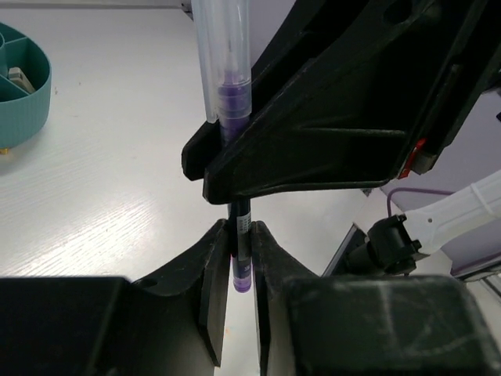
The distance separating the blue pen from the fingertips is 9.5 centimetres.
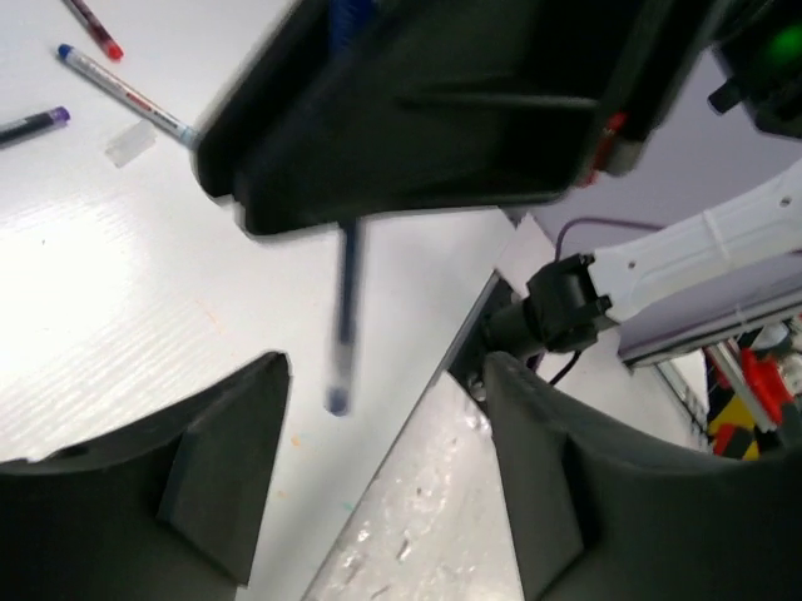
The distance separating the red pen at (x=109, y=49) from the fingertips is 37.6 centimetres.
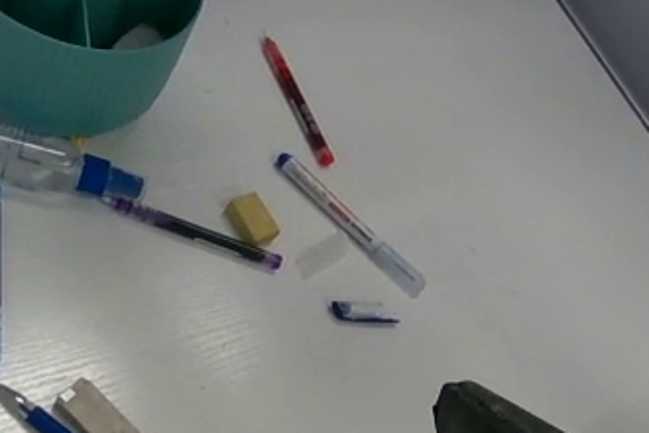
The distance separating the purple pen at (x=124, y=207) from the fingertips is 33.4 centimetres.
